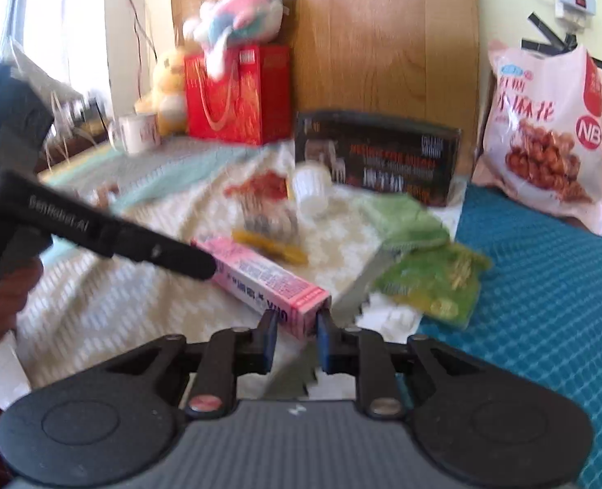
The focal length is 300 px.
- Do you have the dark printed carton in sight?
- Yep.
